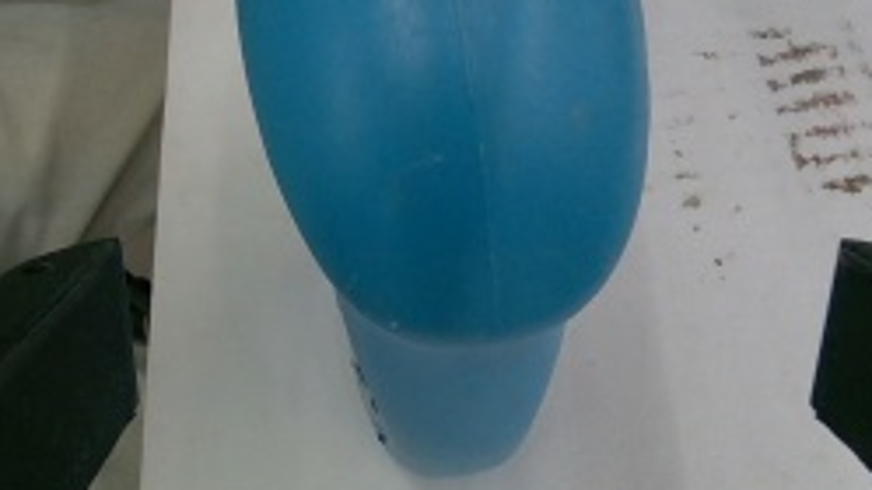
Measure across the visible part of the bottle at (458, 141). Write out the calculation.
Actual size ≈ 4.7 cm
Opposite edges: (264, 141), (646, 141)
Size in pixels = 646 - 264 = 382 px
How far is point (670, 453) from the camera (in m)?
0.225
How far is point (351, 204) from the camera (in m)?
0.090
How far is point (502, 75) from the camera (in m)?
0.084
